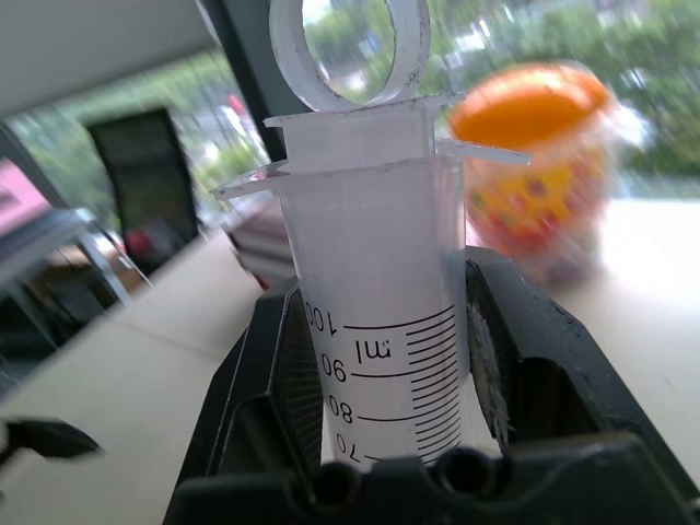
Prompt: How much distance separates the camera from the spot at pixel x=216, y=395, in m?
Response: 0.064

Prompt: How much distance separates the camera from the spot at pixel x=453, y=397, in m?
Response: 0.090

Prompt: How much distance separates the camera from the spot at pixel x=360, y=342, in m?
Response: 0.083

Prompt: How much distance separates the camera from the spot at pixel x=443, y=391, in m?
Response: 0.088

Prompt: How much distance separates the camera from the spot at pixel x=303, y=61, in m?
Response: 0.076

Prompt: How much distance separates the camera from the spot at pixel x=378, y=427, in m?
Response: 0.089

